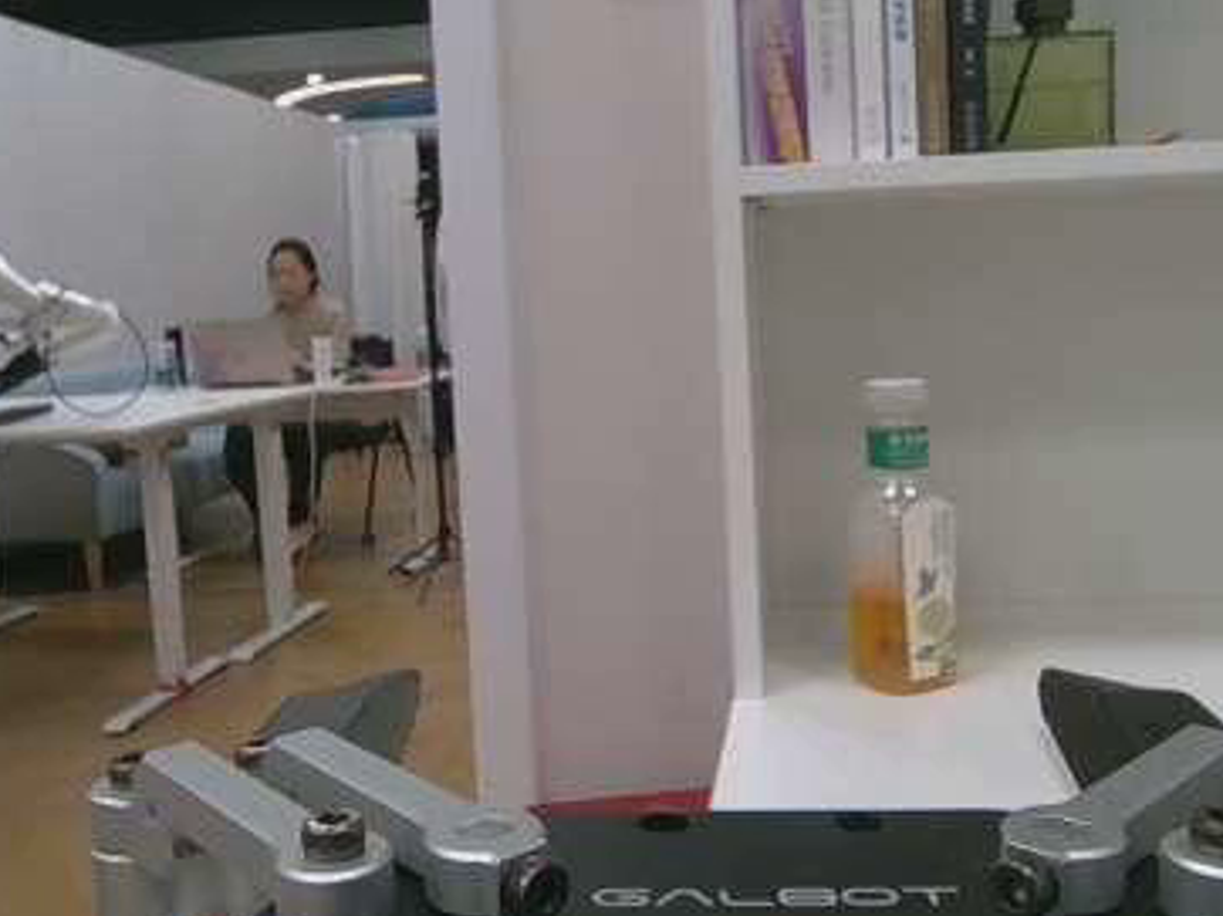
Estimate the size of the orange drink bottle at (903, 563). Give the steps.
Real span ≈ 20.2 cm
Edge pixels: (903, 380), (903, 691)
Span in pixels = 691 - 380 = 311 px
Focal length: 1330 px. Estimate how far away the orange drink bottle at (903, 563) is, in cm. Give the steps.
Depth = focal length * real span / span in pixels = 1330 * 20.2 / 311 = 86.4 cm
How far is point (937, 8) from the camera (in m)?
0.87
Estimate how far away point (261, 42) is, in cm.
671.2
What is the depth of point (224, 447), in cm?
509.2
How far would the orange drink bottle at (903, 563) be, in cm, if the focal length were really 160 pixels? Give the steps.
Depth = focal length * real span / span in pixels = 160 * 20.2 / 311 = 10.4 cm
